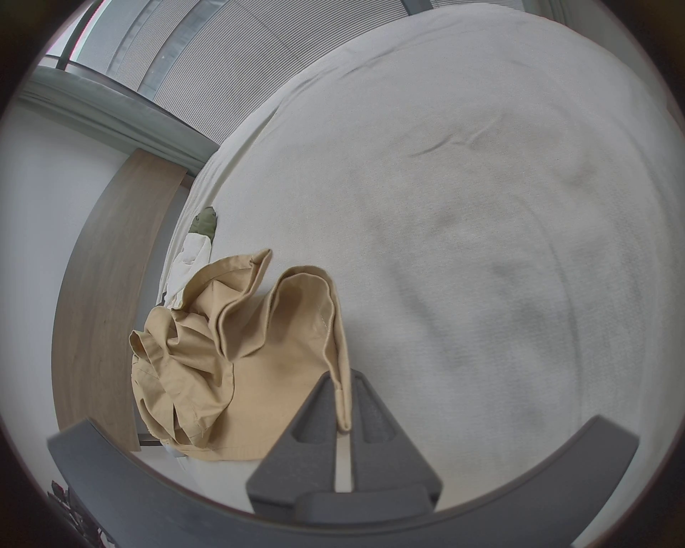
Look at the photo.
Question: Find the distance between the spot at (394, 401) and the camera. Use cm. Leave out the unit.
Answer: 9.3

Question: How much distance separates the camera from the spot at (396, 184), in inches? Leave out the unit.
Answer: 5.0

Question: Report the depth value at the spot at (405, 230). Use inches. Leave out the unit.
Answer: 4.6

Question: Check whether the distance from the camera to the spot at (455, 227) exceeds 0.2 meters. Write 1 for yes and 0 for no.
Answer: 0

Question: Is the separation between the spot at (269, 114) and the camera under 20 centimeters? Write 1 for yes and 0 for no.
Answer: 0

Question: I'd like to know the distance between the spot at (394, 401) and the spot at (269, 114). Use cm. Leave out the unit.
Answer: 63.9

